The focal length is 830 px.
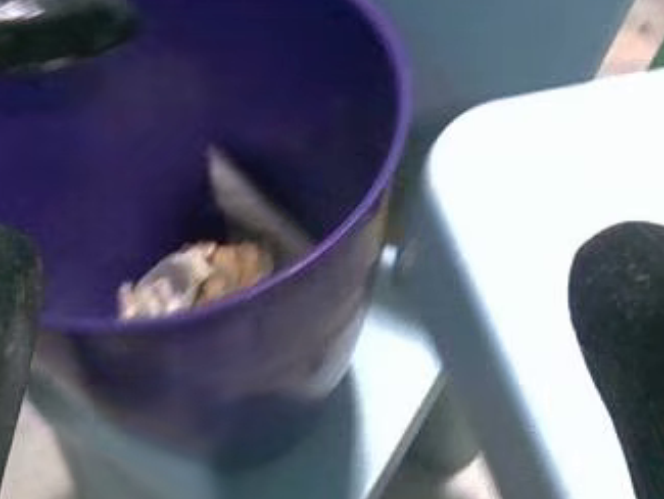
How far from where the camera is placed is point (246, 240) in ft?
2.224

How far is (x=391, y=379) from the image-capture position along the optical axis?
689 millimetres

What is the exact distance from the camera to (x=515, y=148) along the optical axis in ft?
0.671

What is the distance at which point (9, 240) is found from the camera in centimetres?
9.2

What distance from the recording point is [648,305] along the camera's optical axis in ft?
0.290

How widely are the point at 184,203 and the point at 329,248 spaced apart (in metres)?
0.320

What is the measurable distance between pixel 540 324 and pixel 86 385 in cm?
31.5

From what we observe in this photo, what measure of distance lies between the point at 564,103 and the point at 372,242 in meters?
0.218

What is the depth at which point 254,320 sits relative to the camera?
393 mm

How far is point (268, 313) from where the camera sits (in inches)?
15.51

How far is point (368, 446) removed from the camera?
65.0 cm

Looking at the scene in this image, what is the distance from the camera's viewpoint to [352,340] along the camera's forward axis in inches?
20.65

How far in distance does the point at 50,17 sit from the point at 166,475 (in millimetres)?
438

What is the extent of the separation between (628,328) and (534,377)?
0.257 ft

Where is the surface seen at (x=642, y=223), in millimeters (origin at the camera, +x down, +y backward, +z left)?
(-3, -99, -35)

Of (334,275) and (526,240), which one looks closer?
(526,240)

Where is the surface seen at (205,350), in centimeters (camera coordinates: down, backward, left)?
(4.8, -40.0, 6.2)

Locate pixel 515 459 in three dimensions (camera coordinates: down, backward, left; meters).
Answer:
(0.042, -0.172, -0.036)

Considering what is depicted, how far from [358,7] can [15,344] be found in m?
0.403
